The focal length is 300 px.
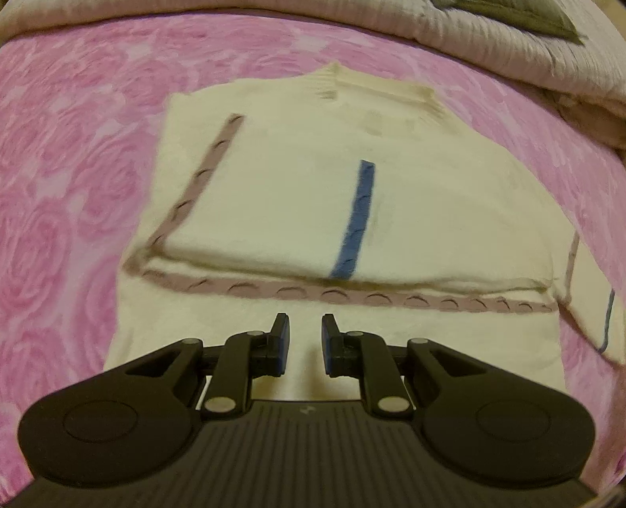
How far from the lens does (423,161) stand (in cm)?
30.1

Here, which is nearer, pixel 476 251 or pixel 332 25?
pixel 476 251

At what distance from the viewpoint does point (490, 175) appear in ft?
1.05

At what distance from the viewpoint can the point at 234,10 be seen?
0.37 metres

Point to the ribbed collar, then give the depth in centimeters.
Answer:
(377,85), 33.7 centimeters

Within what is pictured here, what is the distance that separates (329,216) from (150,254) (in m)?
0.15

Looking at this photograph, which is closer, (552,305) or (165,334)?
(165,334)

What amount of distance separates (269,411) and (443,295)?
0.22 metres

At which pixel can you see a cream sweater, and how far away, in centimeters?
(392, 218), 26.3 centimeters

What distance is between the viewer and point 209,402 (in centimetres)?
6.2

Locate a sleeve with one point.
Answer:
[591,309]

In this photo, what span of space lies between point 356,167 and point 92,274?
0.26 metres

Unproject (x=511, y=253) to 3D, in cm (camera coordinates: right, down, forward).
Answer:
(22.1, -0.1, 27.7)

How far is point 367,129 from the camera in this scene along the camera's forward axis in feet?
0.99

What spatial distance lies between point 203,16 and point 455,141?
0.45m

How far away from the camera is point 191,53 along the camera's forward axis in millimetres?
309

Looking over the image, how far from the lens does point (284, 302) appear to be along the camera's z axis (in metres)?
0.22

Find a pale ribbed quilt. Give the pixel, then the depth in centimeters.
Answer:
(492, 40), 36.7 centimeters

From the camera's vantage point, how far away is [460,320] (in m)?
0.24

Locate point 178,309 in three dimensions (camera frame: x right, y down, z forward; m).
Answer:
(-0.098, 0.041, 0.200)

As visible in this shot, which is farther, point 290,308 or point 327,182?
point 327,182

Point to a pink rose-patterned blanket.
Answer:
(75, 202)
